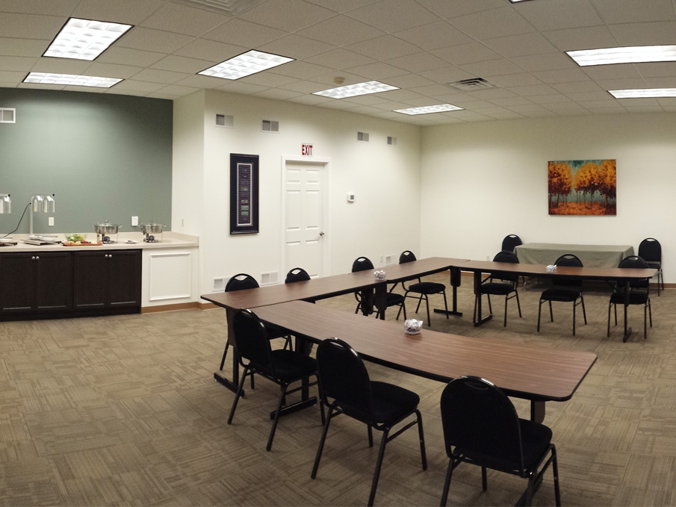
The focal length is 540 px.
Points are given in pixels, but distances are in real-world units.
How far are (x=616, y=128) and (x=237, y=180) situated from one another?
650 centimetres

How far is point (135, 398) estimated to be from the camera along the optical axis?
4125 millimetres

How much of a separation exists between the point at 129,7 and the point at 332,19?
5.21 feet

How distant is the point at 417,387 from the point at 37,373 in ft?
10.7

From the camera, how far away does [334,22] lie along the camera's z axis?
177 inches

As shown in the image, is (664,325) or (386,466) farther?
(664,325)

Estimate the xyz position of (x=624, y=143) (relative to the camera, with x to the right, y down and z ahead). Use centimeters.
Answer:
(490, -188, 917)

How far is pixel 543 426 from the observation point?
263 cm

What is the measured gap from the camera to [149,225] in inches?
299

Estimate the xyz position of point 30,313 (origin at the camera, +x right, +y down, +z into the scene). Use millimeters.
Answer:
(-3747, 728, 6535)

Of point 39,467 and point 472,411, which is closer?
point 472,411

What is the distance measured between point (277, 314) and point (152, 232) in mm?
4246

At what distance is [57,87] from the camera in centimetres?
702

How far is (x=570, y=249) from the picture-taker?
352 inches

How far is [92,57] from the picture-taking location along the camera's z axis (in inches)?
218

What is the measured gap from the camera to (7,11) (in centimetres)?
419

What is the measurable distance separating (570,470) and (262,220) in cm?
576

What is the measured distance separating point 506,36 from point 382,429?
149 inches

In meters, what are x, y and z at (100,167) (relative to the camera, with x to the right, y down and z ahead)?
(-3.33, -1.20, 7.52)

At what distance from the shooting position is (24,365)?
4.86 m

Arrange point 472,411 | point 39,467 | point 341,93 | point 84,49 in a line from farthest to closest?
point 341,93 → point 84,49 → point 39,467 → point 472,411

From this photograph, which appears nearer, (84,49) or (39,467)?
(39,467)

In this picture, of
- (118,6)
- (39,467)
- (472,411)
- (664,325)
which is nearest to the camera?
(472,411)
